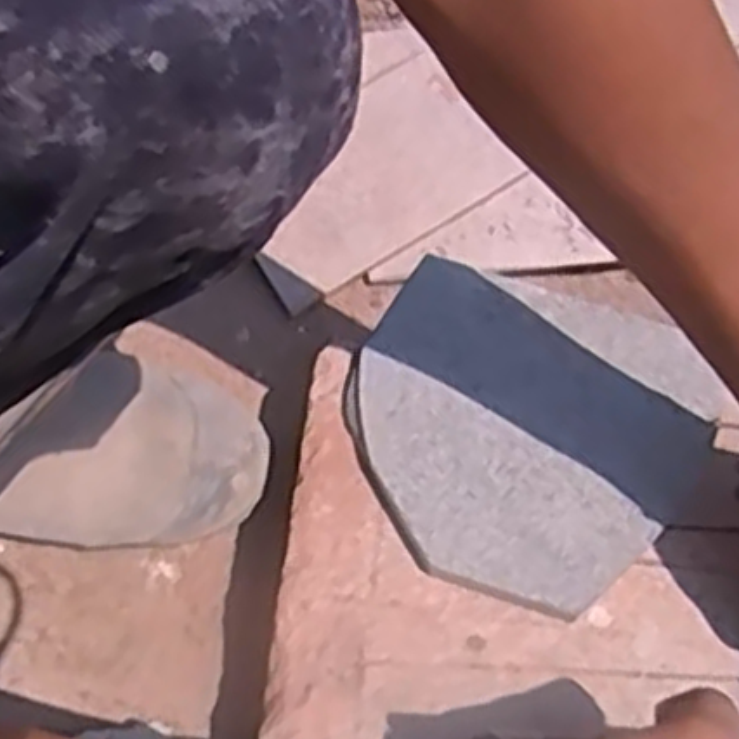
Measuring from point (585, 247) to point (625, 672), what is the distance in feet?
0.932

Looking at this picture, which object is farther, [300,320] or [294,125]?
[300,320]

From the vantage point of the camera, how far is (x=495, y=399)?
0.508 metres

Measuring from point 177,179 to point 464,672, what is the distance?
0.993 feet

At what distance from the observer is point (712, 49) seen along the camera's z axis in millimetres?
310

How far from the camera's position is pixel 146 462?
0.554 metres

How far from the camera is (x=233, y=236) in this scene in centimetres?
25.5

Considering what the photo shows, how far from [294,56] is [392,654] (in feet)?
0.991

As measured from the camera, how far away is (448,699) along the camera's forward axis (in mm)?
457

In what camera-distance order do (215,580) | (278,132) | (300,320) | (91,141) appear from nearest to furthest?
(91,141) < (278,132) < (215,580) < (300,320)

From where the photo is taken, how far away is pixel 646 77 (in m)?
0.300

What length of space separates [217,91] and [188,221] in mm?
37

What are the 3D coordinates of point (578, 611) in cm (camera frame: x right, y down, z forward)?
(8.7, 10.1, 46.7)

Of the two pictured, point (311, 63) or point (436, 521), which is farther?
point (436, 521)

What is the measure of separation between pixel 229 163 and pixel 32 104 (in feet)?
0.143

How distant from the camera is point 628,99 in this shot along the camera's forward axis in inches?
11.97

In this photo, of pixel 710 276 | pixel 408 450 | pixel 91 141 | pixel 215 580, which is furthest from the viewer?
pixel 215 580

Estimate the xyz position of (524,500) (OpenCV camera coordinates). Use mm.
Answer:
(68, 57, 485)

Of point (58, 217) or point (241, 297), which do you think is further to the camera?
point (241, 297)

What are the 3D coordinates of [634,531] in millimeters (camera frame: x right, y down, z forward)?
(113, 69, 480)

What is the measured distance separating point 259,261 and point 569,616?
290 millimetres

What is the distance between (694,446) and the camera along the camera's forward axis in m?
0.507

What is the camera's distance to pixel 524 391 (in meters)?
0.512
